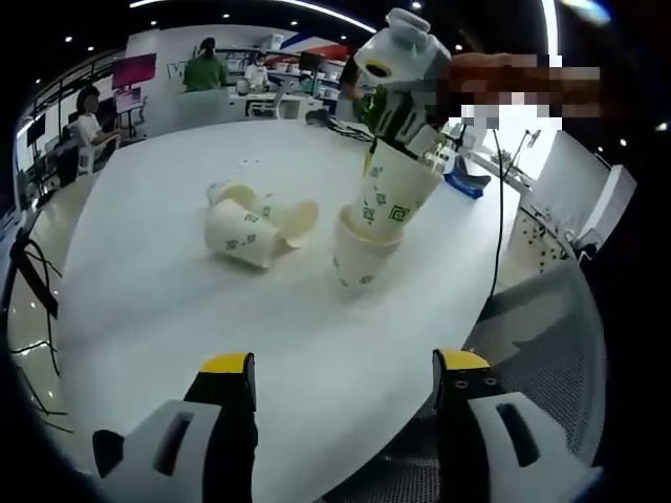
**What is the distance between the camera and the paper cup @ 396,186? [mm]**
approx. 183 millimeters

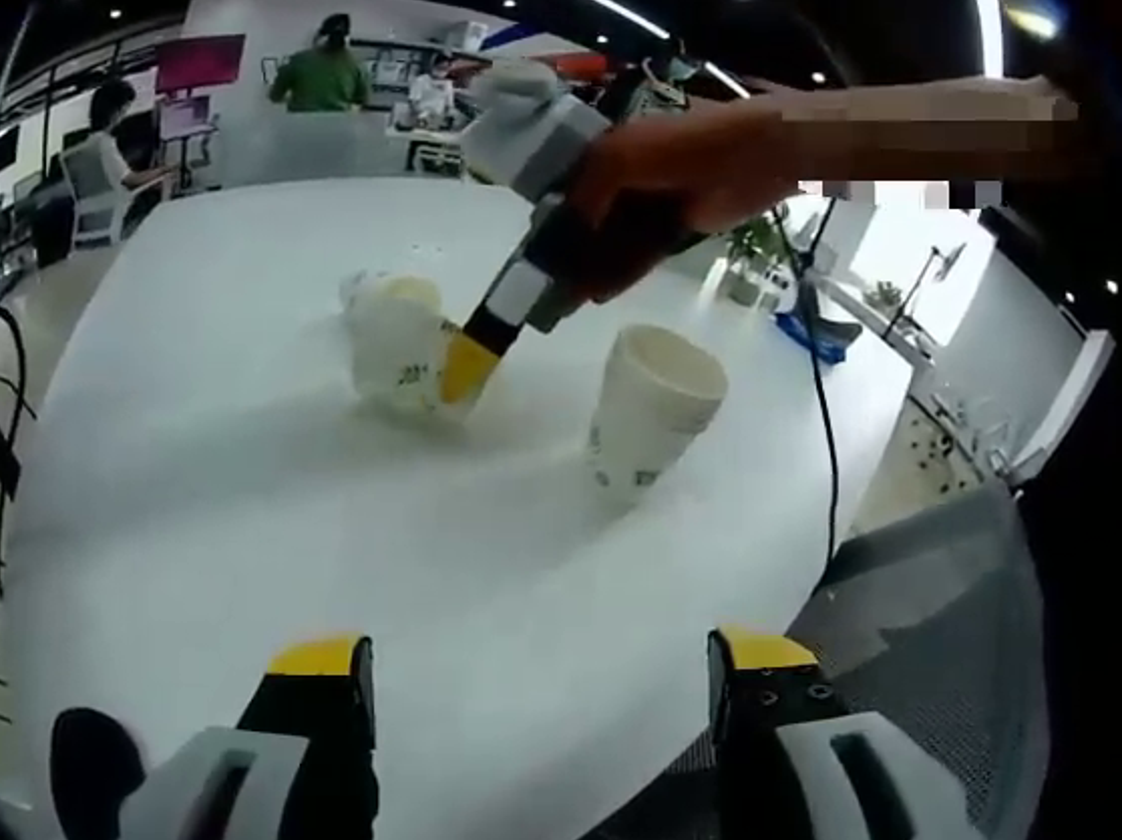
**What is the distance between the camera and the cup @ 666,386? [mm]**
approx. 211 millimeters

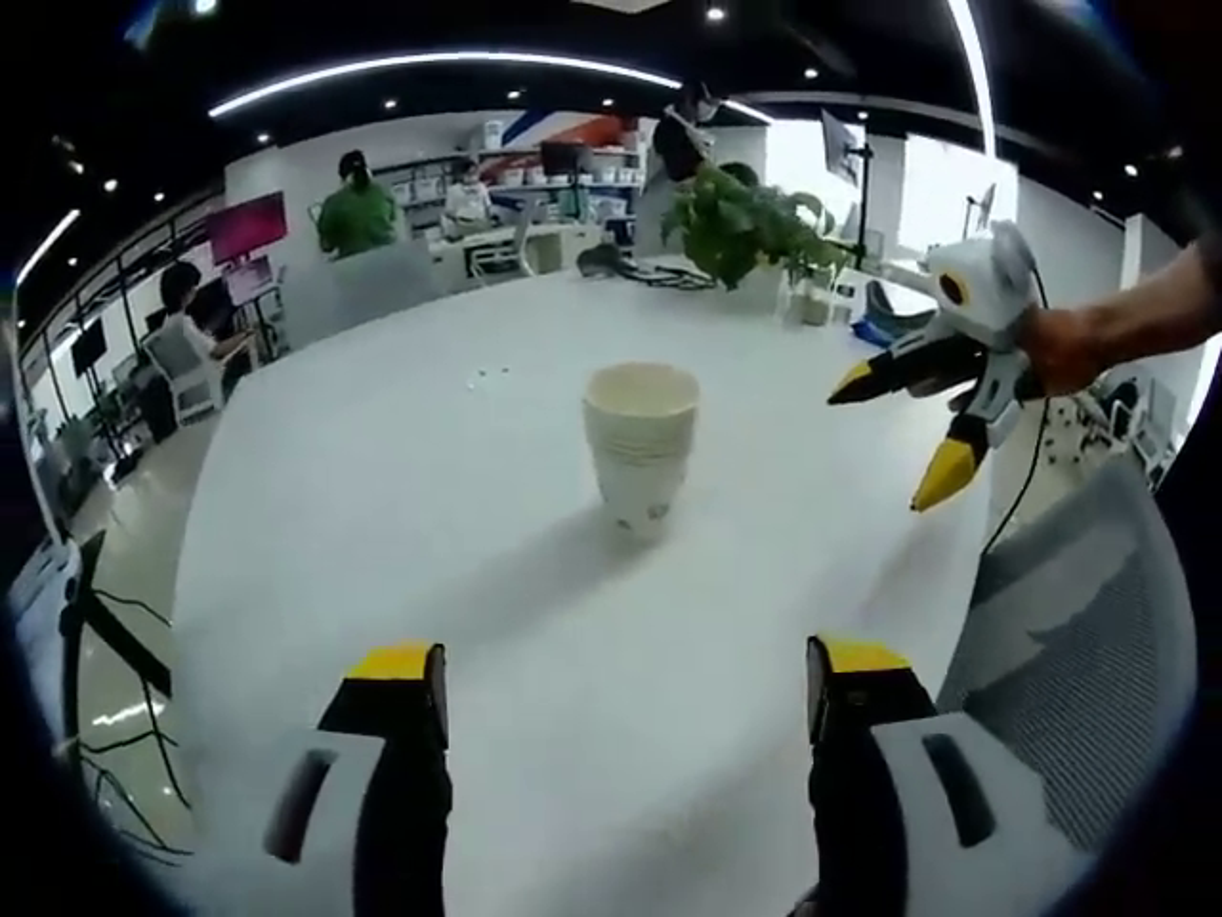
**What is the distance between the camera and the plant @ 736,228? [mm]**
approx. 663 millimeters

